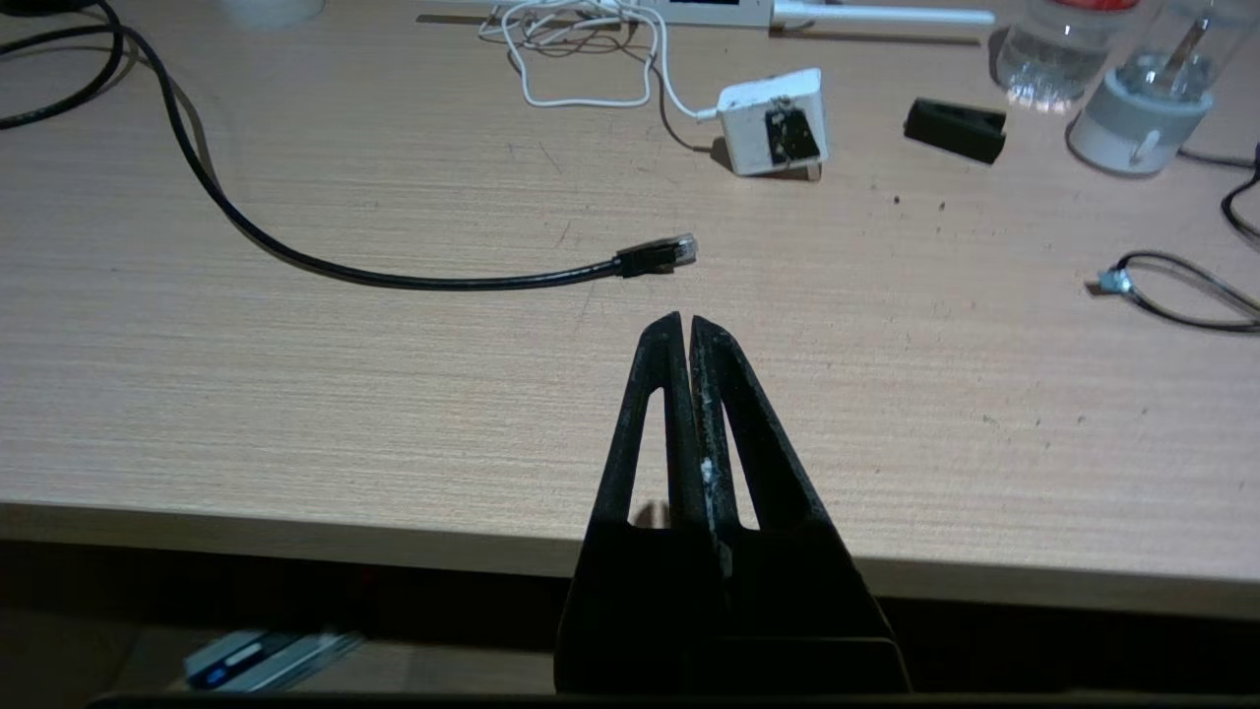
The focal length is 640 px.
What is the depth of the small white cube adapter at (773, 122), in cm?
37.9
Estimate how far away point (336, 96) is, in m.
0.474
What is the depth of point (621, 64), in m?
0.503
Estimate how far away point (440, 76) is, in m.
0.493
